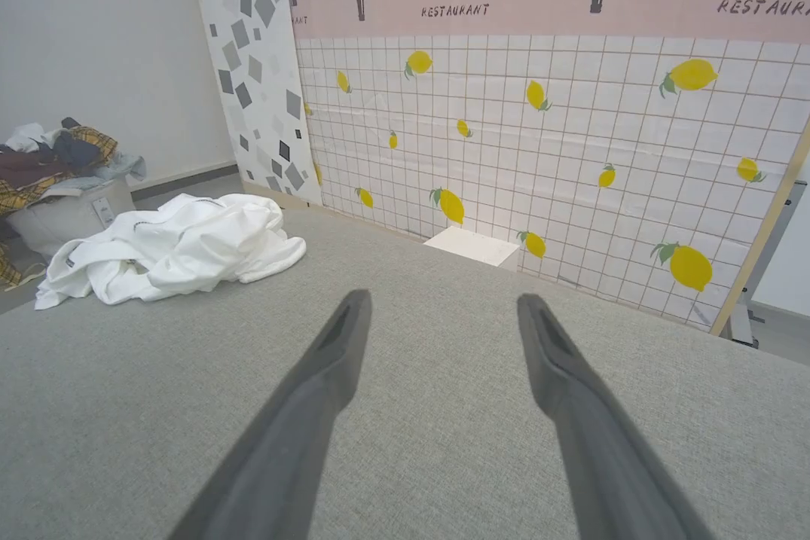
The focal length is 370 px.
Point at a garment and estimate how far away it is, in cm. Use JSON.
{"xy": [175, 250], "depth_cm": 36.8}
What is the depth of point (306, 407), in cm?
8.0
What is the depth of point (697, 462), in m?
0.235
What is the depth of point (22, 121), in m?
1.296
